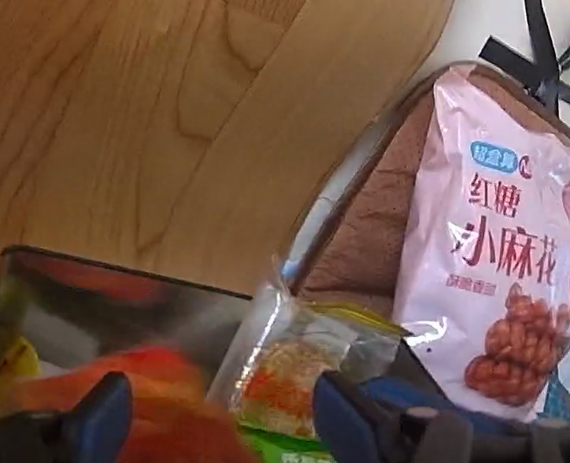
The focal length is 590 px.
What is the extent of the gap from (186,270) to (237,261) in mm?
36

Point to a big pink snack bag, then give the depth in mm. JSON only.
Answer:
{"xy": [501, 259], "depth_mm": 359}

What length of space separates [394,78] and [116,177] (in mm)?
172

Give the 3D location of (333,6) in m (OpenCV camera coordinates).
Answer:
(0.027, -0.118, 0.294)

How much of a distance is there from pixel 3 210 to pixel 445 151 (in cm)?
26.4

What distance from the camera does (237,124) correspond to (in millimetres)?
327

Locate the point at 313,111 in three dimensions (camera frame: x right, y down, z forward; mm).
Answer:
(17, -70, 338)

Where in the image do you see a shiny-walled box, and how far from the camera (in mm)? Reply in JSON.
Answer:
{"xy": [99, 287], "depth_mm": 224}

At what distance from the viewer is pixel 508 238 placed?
1.193 feet

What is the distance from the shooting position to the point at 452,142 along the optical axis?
35.3 centimetres

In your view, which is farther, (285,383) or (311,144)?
(311,144)

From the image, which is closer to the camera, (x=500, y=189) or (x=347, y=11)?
(x=347, y=11)

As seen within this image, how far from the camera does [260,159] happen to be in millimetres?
351

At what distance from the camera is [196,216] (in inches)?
14.41

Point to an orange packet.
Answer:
(186,456)

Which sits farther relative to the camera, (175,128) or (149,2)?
(175,128)

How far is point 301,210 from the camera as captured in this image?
397mm

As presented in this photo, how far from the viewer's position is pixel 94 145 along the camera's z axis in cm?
30.0

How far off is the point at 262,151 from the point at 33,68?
144 millimetres

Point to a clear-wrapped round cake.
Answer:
[288,369]

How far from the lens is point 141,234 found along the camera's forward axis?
1.174ft
